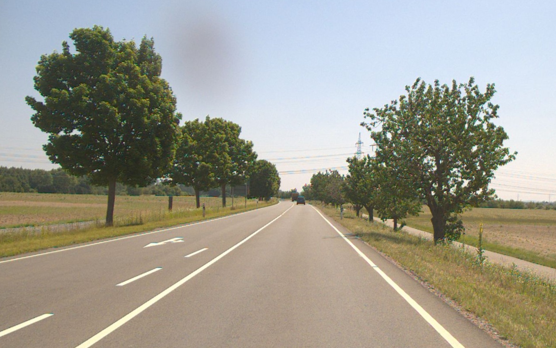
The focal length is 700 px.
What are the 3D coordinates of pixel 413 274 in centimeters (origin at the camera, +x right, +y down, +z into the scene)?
(280, 197, 1430)

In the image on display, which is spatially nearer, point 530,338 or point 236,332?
point 530,338

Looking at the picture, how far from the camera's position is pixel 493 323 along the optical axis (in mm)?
8588

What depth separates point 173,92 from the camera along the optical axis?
38.3m

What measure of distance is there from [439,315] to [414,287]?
2.95 meters

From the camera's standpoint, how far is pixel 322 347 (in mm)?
7174

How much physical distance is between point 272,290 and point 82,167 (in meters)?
26.3

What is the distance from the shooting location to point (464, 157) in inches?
1084

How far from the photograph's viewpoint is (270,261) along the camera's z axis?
666 inches

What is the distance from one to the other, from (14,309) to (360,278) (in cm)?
626

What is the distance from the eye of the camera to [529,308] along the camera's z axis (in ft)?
32.4

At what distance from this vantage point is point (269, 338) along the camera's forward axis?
7751 mm

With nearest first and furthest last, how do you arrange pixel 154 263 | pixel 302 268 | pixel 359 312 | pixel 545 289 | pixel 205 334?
pixel 205 334, pixel 359 312, pixel 545 289, pixel 302 268, pixel 154 263

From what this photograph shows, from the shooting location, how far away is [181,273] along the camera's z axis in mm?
14284

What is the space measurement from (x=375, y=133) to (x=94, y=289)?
2148 centimetres

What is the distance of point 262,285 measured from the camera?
12447 mm

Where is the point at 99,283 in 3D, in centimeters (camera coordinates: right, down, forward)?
(-311, 183, 1251)

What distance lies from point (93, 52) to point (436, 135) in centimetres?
1778

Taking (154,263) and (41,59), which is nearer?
(154,263)

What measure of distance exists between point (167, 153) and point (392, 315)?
2899cm

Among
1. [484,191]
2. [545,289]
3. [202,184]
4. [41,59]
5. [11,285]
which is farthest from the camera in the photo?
[202,184]

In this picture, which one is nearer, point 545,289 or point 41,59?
point 545,289

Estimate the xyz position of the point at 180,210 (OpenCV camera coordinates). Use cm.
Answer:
(-666, 238, 4892)
